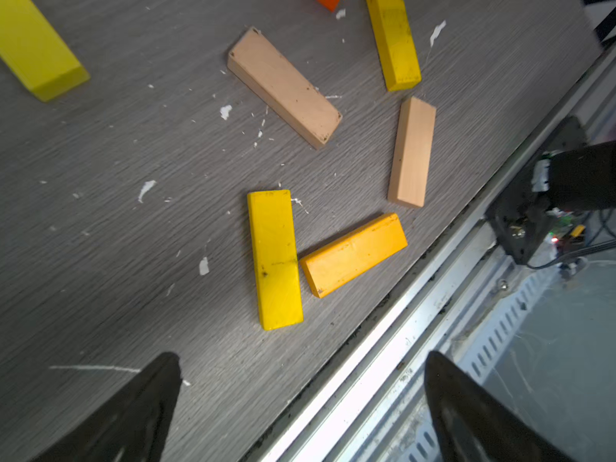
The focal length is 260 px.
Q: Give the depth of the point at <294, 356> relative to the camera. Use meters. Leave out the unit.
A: 0.199
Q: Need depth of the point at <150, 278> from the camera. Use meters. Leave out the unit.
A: 0.161
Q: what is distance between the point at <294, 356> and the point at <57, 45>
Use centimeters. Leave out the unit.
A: 23.7
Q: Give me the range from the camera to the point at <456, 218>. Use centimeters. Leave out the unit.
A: 27.7
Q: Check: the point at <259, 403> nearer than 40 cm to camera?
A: Yes
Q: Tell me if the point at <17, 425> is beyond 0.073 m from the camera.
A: Yes
